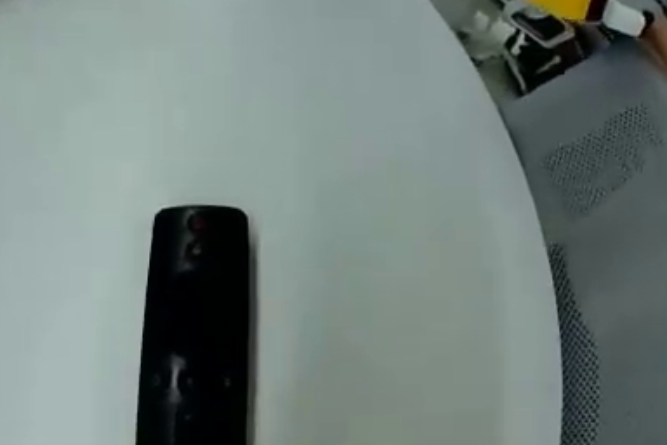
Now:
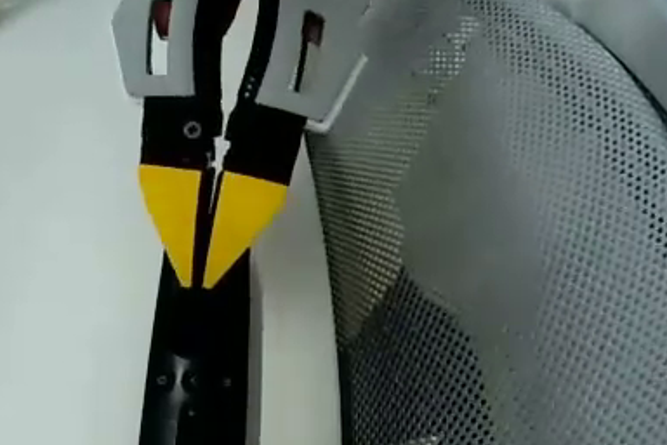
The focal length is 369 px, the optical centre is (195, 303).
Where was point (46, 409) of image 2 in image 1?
[395, 423]
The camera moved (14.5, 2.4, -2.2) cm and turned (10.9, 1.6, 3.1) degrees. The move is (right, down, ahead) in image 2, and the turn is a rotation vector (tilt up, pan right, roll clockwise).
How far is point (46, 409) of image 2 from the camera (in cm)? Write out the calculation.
In image 1: (395, 423)
Lens distortion: too large to triangulate
Estimated depth ≈ 14.2 cm
